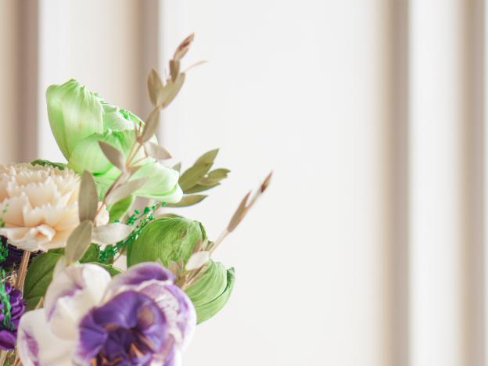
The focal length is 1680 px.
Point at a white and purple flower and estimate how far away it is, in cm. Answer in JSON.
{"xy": [109, 331], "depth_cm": 74.2}
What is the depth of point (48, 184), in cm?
78.7
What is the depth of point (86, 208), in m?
0.773
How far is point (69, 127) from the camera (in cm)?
83.0
